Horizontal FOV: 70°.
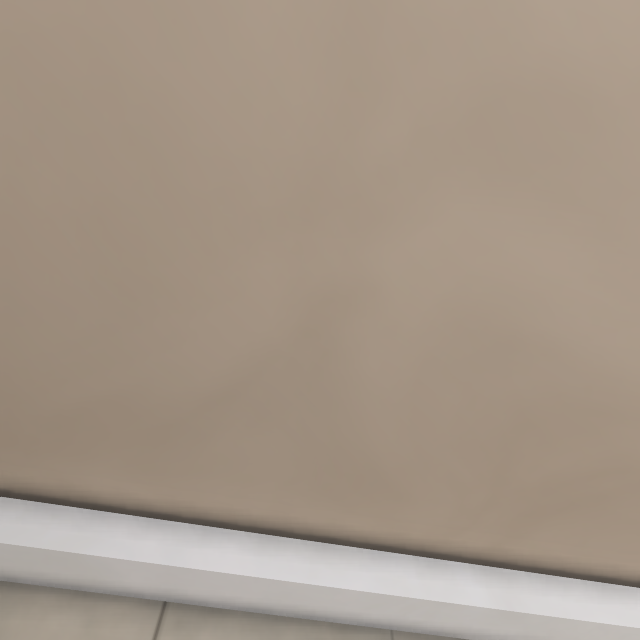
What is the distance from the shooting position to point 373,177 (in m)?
0.386

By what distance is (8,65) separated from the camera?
1.136ft

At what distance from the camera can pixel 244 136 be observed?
1.215 ft

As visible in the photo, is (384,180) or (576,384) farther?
(576,384)

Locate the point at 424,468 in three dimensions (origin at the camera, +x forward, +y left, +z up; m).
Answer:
(0.576, -0.133, -0.188)

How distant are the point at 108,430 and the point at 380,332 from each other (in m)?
0.350

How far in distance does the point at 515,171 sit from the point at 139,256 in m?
0.344

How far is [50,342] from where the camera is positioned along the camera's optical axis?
1.582 ft

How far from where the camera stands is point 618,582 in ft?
2.316

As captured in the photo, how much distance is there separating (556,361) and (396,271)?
0.208 meters

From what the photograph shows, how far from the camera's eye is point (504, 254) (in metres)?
0.421

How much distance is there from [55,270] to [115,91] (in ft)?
0.596

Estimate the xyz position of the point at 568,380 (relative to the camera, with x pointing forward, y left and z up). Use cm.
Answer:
(49.8, -27.2, -6.6)

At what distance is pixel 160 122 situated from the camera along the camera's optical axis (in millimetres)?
366

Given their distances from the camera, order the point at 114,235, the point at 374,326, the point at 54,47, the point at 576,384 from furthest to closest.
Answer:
the point at 576,384
the point at 374,326
the point at 114,235
the point at 54,47

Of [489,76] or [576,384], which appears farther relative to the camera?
[576,384]

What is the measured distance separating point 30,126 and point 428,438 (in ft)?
1.661

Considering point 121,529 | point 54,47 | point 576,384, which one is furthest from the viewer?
point 121,529

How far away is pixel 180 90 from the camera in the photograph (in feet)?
1.159

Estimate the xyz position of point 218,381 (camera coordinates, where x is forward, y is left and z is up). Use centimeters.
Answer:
(50.7, 11.3, -6.9)

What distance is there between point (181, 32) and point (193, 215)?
13.9 cm

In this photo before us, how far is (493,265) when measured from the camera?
42.7cm

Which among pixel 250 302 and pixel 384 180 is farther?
pixel 250 302
